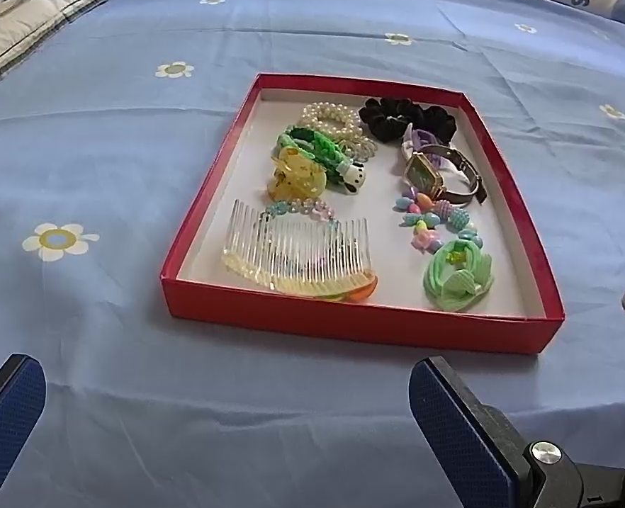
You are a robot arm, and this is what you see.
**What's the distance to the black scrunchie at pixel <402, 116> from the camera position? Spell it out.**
thirty-seven centimetres

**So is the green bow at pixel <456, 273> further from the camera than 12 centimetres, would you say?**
yep

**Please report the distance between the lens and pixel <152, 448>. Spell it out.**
seventeen centimetres

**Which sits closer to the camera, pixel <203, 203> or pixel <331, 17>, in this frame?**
pixel <203, 203>

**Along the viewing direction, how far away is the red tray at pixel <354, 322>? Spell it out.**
twenty-one centimetres

